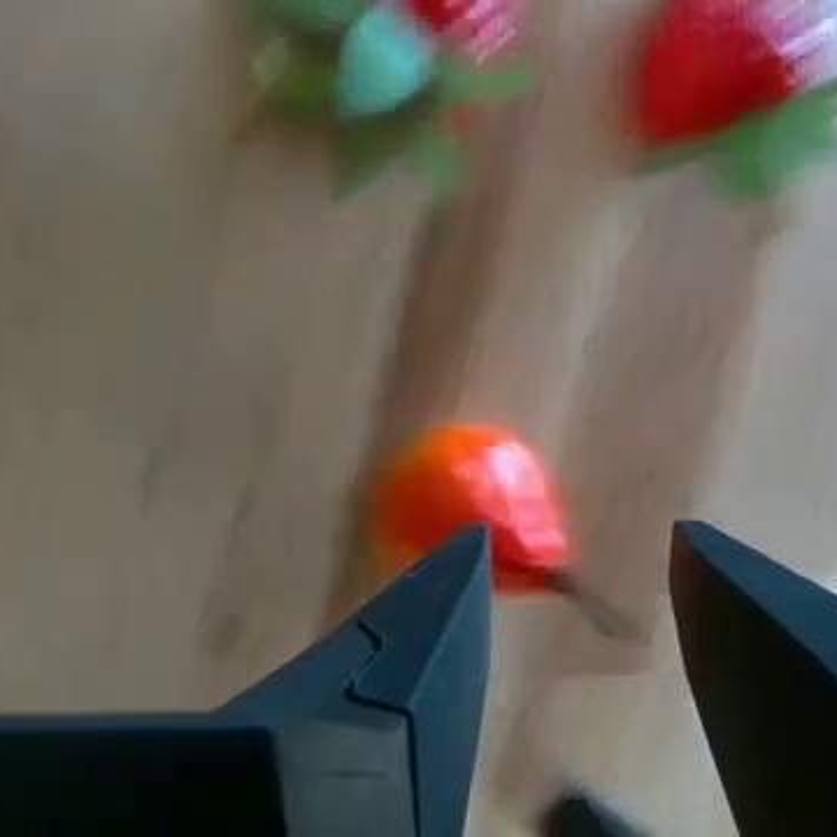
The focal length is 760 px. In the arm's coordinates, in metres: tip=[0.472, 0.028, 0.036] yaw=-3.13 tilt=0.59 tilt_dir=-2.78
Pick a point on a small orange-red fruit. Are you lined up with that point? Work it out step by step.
Small orange-red fruit: at (463, 498)
Where the gripper would land: (538, 519)
Error right in the image ≈ -0.011 m
Error up in the image ≈ 0.004 m
Image right, in the arm's axes = (cos(yaw), sin(yaw)) = (cos(-3.13), sin(-3.13)) = (-1.000, -0.012)
Image up, in the arm's axes = (-sin(yaw), cos(yaw)) = (0.012, -1.000)
Move = error right · image right + error up · image up = -0.011 · (-1.000, -0.012) + 0.004 · (0.012, -1.000) = (0.011, -0.004) m
Target = tip + move = (0.472, 0.028) + (0.011, -0.004) = (0.483, 0.024) m
Length of the move = √(0.011² + (-0.004)²) = 0.012 m
Lined up (within 0.02 m)? 0.012 < 0.02, so yes
